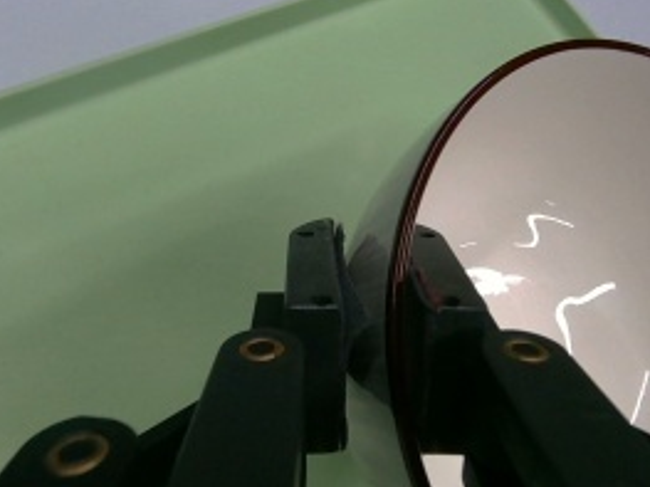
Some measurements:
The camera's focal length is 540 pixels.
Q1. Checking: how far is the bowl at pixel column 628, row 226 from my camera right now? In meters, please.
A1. 0.171 m

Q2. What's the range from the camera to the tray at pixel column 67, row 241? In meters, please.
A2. 0.179 m

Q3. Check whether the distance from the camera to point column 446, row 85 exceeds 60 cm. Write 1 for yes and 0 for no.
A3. 0

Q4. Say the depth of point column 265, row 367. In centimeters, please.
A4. 6.9 cm

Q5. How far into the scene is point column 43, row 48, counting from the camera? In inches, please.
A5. 8.0 in

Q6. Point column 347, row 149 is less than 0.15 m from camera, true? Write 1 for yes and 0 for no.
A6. 0

